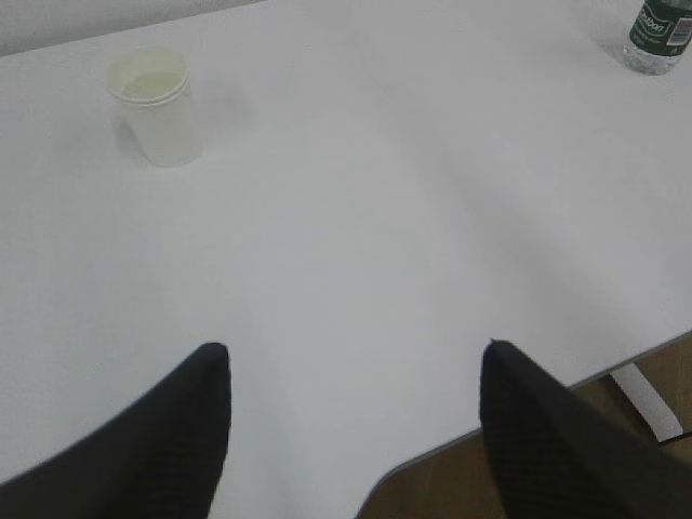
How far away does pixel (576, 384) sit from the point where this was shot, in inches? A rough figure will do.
About 15 in.
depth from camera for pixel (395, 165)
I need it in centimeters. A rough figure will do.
49 cm.
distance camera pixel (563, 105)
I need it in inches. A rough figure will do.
Roughly 21 in from the viewpoint.
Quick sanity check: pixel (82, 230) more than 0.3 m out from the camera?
Yes.
